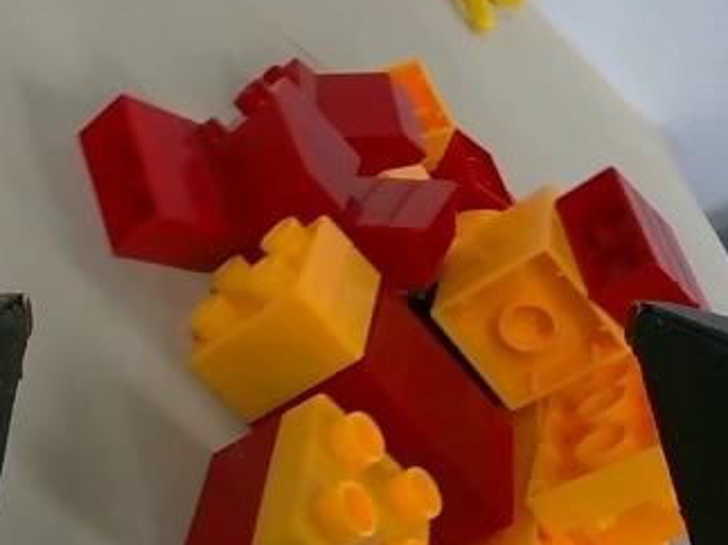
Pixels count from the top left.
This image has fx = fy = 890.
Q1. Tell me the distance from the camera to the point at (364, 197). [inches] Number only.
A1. 8.3

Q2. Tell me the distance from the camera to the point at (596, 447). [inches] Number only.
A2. 8.1

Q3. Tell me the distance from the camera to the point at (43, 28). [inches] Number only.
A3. 7.8

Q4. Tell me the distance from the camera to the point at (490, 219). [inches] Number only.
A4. 9.4

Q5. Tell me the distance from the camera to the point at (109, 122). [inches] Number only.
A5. 7.3

